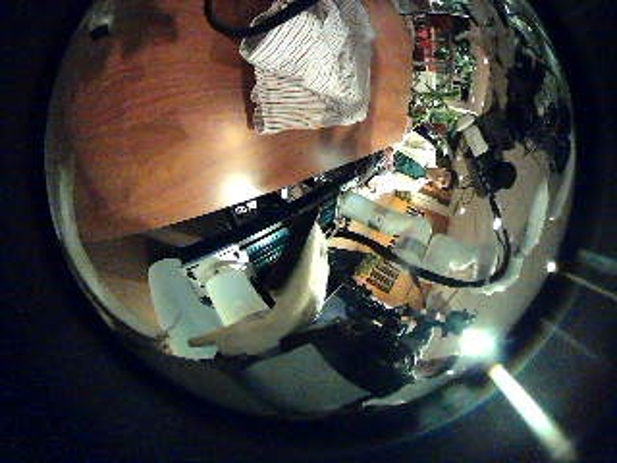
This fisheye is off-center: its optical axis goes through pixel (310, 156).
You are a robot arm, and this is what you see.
camera depth of the spot at (207, 155): 133 millimeters.
camera depth of the spot at (378, 191): 1108 millimeters.
camera depth of the spot at (294, 157): 222 millimeters.
camera depth of the spot at (427, 230): 325 millimeters.
camera depth of the spot at (259, 103): 146 millimeters.
camera depth of the spot at (392, 213): 403 millimeters.
the spot at (423, 164) z distance from camera: 1038 millimeters.
est. distance the spot at (207, 155) to the spot at (427, 230): 539 millimeters.
